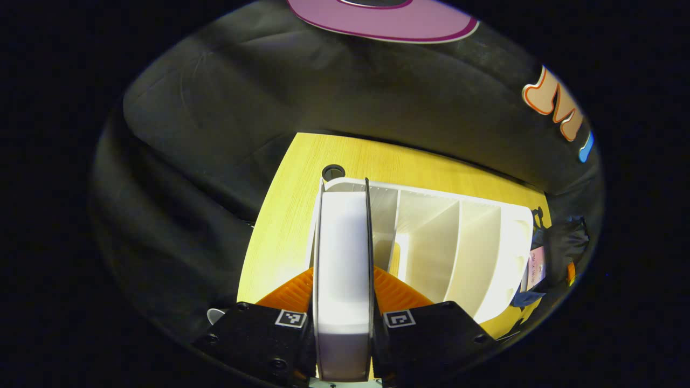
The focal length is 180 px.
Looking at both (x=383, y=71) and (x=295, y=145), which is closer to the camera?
(x=383, y=71)

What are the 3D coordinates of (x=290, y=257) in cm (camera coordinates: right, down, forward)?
(-10.6, 13.0, 30.7)

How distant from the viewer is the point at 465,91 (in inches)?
6.85

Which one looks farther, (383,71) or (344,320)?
(383,71)

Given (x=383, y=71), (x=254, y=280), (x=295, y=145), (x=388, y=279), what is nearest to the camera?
(x=388, y=279)

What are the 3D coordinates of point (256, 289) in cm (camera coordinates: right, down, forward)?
(-17.9, 21.1, 27.3)

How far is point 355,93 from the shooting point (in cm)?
25.3

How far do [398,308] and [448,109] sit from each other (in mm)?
335

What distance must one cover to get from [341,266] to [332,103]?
1.037 feet

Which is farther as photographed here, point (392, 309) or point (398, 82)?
point (398, 82)

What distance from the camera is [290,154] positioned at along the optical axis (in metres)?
0.40

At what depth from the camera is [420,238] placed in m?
0.28

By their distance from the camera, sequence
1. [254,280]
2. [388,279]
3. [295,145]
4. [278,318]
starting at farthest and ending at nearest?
1. [295,145]
2. [254,280]
3. [388,279]
4. [278,318]

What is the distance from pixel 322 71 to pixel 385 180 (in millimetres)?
292

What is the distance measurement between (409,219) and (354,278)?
187 millimetres

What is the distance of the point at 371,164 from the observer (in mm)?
401

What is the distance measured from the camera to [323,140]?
420 mm

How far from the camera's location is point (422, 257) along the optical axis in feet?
0.83

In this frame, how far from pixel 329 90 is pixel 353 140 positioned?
0.19 m

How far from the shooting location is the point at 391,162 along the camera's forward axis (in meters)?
0.41

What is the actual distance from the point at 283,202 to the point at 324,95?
0.850 feet

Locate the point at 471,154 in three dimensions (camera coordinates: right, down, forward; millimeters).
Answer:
(330, -130, 348)

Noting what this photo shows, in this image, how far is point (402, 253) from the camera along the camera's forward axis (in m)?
0.32
